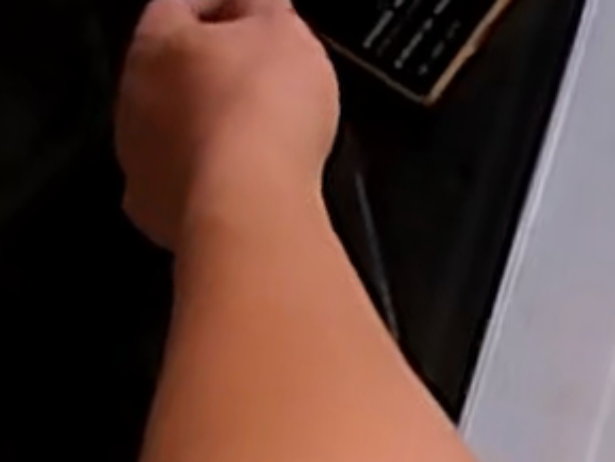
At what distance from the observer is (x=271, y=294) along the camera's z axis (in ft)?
1.273

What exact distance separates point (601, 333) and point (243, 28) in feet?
0.633

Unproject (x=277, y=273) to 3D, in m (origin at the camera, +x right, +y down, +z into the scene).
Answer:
(-0.008, 0.011, 0.402)

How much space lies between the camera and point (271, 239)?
0.420m

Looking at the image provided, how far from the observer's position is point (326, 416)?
0.335 m

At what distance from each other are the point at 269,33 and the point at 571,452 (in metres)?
0.205

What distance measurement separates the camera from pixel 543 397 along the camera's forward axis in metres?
0.590

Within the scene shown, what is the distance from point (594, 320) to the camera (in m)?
0.598

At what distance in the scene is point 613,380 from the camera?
59.7 cm

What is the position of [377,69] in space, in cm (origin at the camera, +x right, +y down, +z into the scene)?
(2.7, -6.3, 59.0)

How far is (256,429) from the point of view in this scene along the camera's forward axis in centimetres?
31.9

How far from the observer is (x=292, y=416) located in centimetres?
32.8

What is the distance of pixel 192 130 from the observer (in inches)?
20.06

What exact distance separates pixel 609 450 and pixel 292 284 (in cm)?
24.7

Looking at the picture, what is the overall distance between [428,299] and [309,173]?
128 millimetres

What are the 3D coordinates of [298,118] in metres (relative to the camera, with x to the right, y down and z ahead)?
(-0.003, -0.036, 0.489)
